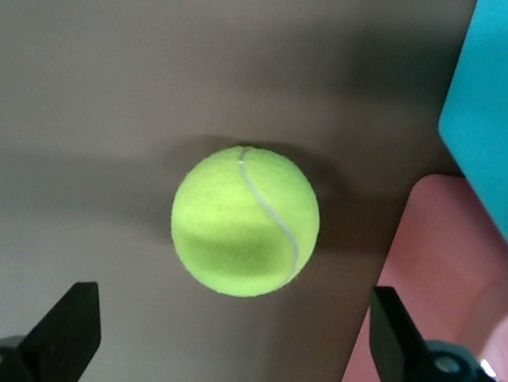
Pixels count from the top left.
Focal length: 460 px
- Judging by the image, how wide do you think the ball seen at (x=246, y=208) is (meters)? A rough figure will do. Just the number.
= 0.06
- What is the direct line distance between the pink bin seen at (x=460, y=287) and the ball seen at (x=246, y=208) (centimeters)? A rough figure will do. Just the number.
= 9
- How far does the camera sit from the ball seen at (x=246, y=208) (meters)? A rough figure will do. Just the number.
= 0.19
